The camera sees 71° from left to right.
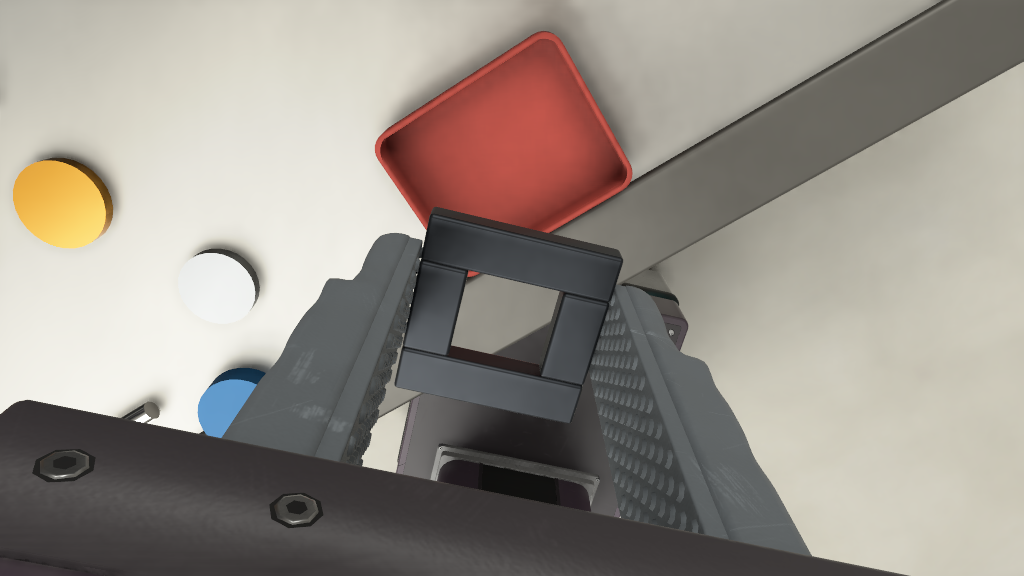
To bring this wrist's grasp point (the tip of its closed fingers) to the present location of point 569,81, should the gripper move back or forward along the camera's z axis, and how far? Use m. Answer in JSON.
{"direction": "forward", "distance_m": 0.189}

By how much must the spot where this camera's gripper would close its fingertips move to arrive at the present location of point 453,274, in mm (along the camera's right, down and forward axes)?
(-13, -7, -11)

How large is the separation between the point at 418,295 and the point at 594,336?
0.148ft

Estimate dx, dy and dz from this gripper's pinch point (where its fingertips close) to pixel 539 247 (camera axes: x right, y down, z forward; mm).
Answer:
(8, -14, -14)

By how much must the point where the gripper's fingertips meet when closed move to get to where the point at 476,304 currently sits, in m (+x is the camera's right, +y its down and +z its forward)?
(-0.020, 0.006, 0.234)

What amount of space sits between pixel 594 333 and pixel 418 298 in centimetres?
4.5

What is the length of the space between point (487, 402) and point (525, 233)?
4.6 cm

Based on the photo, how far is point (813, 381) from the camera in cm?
140.9

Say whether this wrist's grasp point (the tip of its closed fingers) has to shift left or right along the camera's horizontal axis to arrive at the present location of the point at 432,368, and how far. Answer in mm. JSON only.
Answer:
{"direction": "left", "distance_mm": 19}

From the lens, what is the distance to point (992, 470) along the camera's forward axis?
1.49 metres

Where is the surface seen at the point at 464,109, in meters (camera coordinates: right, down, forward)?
(-0.025, -0.095, 0.381)

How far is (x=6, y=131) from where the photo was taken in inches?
15.28

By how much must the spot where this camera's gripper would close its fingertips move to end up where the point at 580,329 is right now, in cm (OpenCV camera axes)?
(1.8, 0.6, -0.6)

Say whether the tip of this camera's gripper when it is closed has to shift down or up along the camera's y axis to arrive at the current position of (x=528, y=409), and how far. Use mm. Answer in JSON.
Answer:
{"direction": "down", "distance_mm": 28}

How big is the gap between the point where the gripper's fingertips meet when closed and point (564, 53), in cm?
20.5

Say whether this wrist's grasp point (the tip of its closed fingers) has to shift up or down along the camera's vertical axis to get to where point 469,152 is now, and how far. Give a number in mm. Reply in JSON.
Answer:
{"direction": "up", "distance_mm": 78}

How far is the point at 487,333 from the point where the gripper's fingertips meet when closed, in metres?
0.24

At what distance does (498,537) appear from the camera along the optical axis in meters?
0.07

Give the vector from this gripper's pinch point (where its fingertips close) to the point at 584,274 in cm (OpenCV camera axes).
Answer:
(1.9, -0.7, -1.1)

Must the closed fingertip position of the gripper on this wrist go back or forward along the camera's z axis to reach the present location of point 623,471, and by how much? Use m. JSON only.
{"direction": "back", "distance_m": 0.047}
